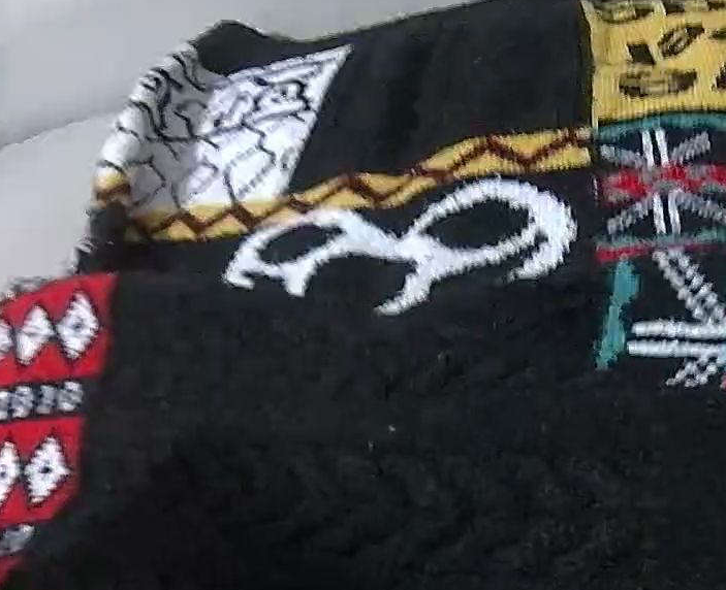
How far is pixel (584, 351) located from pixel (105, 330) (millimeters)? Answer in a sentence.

Pixel (584, 351) and pixel (105, 330) are 161 mm apart.

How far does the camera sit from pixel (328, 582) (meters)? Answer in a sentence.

The range from the camera to pixel (328, 582) is 0.166 m.

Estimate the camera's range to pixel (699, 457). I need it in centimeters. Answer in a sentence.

The estimated depth of pixel (699, 457) from the camera is 15.4 cm.

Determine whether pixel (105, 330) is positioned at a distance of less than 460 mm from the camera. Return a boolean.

True

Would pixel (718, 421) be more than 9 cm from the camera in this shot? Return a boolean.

True

